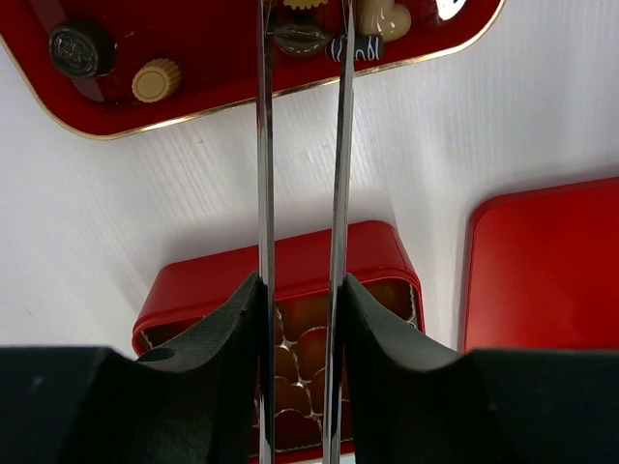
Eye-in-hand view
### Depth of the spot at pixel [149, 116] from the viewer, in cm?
20.3 cm.

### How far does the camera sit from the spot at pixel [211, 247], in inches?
10.6 in.

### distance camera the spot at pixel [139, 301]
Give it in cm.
29.3 cm.

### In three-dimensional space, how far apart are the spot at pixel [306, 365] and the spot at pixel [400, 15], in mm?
227 mm.

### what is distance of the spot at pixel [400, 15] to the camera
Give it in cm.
18.6 cm.

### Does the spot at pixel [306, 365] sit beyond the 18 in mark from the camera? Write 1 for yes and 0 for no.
0

